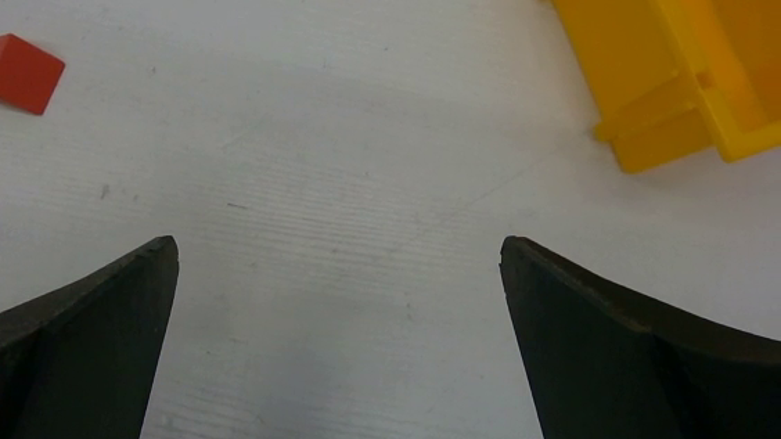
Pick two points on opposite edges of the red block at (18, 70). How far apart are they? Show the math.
Actual span ≈ 3.1 cm
Edge pixels: (1, 104), (31, 45)
Apparent span = √((31 - 1)² + (104 - 45)²) = 66 px
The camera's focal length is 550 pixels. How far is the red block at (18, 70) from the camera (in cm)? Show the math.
Depth = focal length · actual span / apparent span = 550 · 3.1 / 66 = 25.8 cm
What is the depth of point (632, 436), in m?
0.083
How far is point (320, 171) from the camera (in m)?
0.267
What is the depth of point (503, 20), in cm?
29.6
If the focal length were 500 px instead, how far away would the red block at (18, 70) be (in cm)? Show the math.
Depth = focal length · actual span / apparent span = 500 · 3.1 / 66 = 23.5 cm
